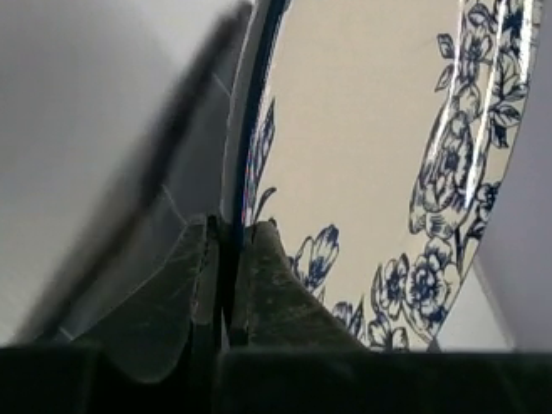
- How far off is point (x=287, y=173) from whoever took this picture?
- 0.172 m
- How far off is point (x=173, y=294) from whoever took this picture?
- 0.099 m
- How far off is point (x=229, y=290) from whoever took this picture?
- 0.105 m
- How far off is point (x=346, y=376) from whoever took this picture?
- 0.034 m
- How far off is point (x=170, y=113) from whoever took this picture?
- 0.371 m
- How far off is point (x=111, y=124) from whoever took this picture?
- 0.333 m
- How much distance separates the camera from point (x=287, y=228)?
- 0.180 m
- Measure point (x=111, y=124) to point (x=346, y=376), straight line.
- 0.315 m
